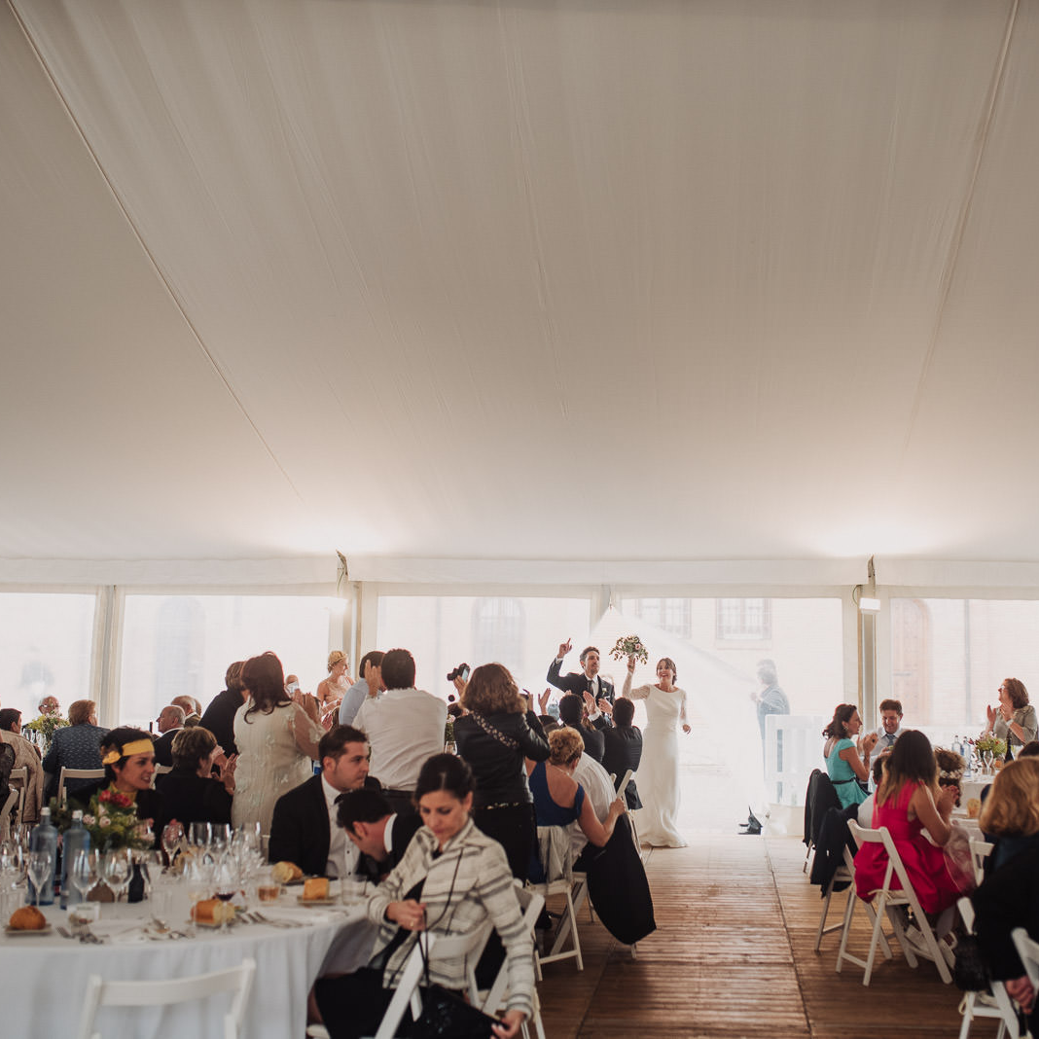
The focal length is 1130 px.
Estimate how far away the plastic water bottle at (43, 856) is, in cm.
339.1
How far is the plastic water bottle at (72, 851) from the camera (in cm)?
334.0
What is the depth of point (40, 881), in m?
3.266
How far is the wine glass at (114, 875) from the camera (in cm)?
332.6
